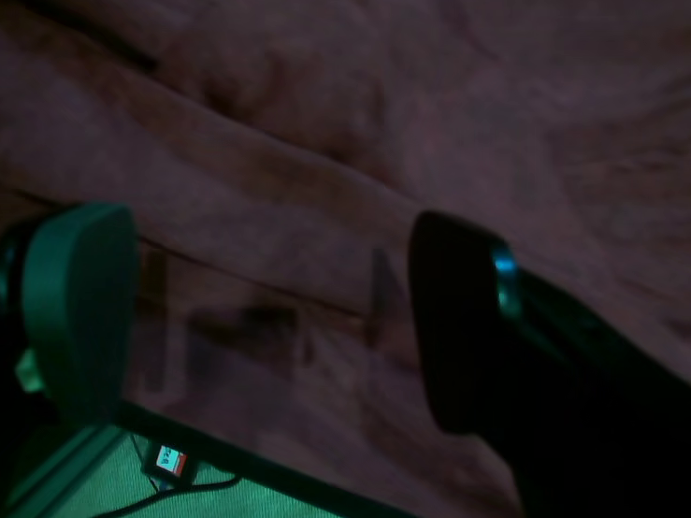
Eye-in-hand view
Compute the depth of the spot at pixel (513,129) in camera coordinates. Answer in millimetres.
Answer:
Around 163 millimetres
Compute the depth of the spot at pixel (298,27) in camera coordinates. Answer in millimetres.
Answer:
Around 153 millimetres
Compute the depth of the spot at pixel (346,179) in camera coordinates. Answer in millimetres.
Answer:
Around 160 millimetres
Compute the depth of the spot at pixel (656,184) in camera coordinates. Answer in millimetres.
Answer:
Around 168 millimetres
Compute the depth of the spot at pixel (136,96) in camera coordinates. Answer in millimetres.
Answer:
Around 159 millimetres
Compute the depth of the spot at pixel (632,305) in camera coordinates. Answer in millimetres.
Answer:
Around 171 millimetres
